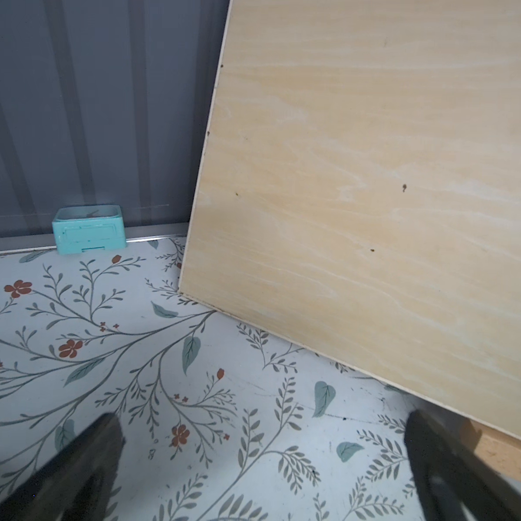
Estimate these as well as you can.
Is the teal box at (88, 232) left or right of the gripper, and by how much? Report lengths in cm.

Left 16.2 centimeters.

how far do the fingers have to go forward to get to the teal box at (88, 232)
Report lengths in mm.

195 millimeters.

